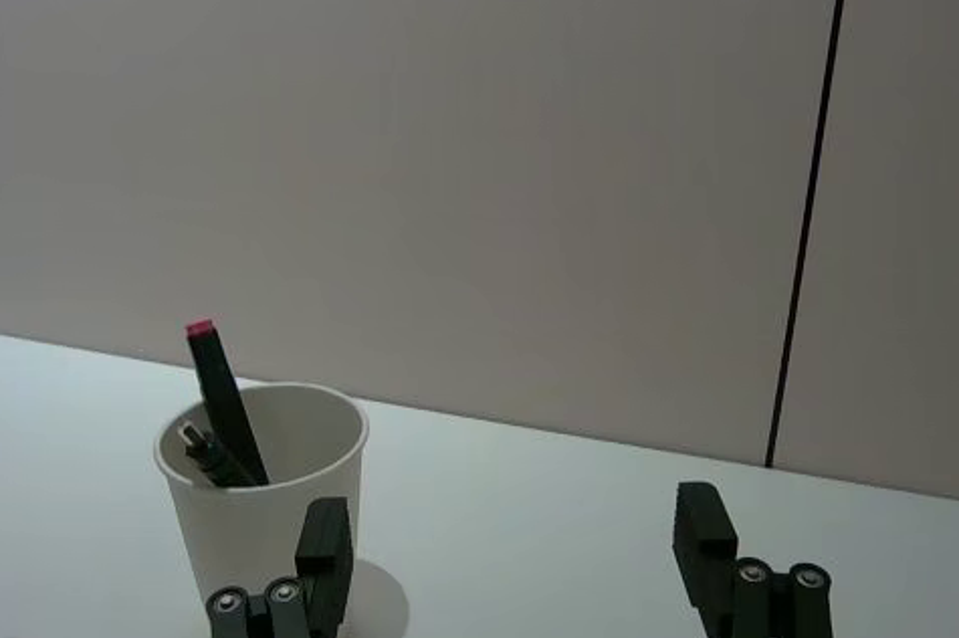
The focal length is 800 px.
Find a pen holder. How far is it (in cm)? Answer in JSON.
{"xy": [241, 534], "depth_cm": 31.5}
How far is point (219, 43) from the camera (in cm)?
54.9
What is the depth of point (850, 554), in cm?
46.0
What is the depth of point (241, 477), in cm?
32.2
